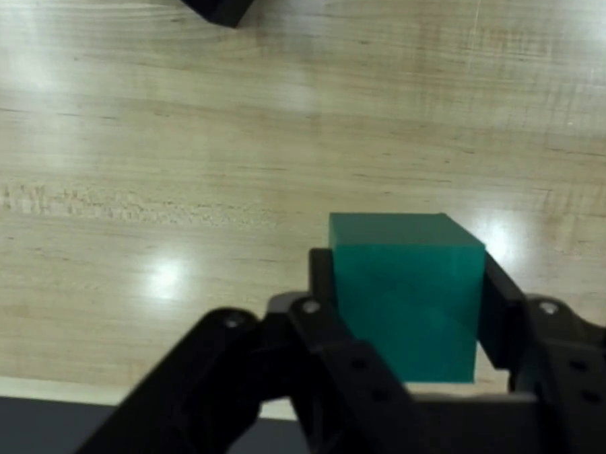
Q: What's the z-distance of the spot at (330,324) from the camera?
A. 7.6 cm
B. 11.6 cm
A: B
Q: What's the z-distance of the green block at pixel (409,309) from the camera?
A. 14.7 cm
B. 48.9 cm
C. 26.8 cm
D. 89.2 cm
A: A
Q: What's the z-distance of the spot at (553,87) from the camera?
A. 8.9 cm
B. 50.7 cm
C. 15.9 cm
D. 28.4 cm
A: D
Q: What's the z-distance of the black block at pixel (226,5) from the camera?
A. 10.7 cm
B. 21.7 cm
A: B
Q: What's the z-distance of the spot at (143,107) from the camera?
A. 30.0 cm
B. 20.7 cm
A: A
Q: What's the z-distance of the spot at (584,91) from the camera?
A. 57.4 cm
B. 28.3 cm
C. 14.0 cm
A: B
